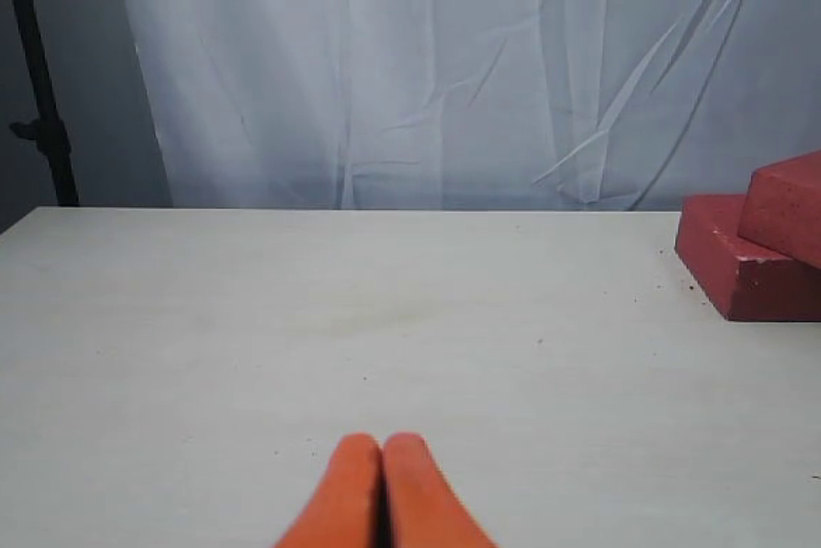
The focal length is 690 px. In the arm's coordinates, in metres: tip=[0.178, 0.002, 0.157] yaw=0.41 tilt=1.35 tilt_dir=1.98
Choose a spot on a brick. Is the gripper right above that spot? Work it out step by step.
Brick: pixel (750, 281)
Going straight down, the gripper lands: below the image
Gap right in the image: about 0.258 m
Gap up in the image: about 0.327 m
Image right, in the arm's axes = (cos(yaw), sin(yaw)) = (cos(0.41), sin(0.41)) = (0.917, 0.399)
Image up, in the arm's axes = (-sin(yaw), cos(yaw)) = (-0.399, 0.917)
Move = gap right * image right + gap up * image up = 0.258 * (0.917, 0.399) + 0.327 * (-0.399, 0.917) = (0.106, 0.403) m
New position = tip + move = (0.178, 0.002) + (0.106, 0.403) = (0.284, 0.405) m
Length of the move = sqrt(0.106^2 + 0.403^2) = 0.417 m
Lined up (within 0.02 m)? 0.417 >= 0.02, so no
